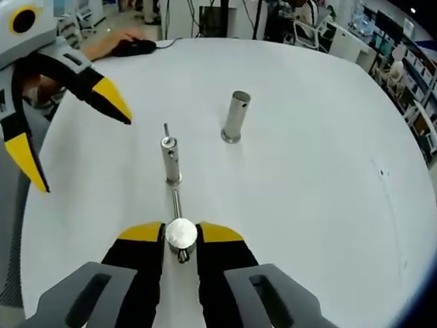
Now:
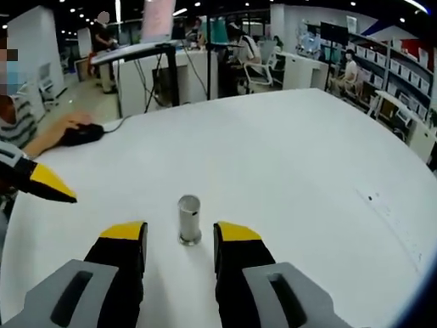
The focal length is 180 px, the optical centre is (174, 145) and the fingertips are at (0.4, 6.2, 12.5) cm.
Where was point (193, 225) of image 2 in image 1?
[238, 121]
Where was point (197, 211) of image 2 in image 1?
[246, 103]
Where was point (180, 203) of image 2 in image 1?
[233, 95]
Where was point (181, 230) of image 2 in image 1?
[224, 126]
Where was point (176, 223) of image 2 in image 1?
[222, 117]
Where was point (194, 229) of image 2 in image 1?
[238, 127]
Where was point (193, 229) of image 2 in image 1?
[237, 126]
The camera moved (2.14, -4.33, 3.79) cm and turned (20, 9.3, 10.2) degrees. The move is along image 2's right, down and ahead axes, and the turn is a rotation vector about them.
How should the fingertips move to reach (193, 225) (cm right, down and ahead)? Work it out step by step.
Same point in image 1: (238, 121)
Lens distortion: too large to triangulate
Depth ≈ 15.3 cm
Right of the camera ≈ 1.7 cm
Down from the camera ≈ 7.4 cm
From the fingertips = (right, down, depth) − fingertips = (1.7, 7.4, 15.3) − (0.4, 6.2, 12.5) = (1.3, 1.2, 2.8) cm
Between the fingers? no
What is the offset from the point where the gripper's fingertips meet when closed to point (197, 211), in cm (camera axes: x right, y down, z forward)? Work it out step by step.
Same point in image 1: (246, 103)
Lens distortion: too large to triangulate
Depth ≈ 14.3 cm
Right of the camera ≈ 1.9 cm
Down from the camera ≈ 5.5 cm
From the fingertips = (right, down, depth) − fingertips = (1.9, 5.5, 14.3) − (0.4, 6.2, 12.5) = (1.5, -0.7, 1.8) cm
Between the fingers? no
